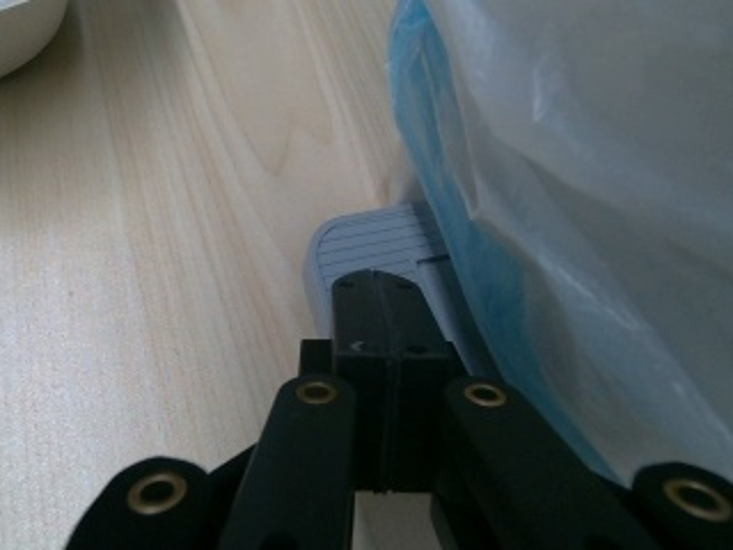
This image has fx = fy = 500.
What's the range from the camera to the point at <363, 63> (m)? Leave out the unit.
0.194
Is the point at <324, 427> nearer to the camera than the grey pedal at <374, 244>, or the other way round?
point at <324, 427>
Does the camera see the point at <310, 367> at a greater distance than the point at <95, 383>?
No
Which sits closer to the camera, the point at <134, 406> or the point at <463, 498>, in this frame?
point at <463, 498>
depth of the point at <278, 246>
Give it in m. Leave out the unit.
0.151
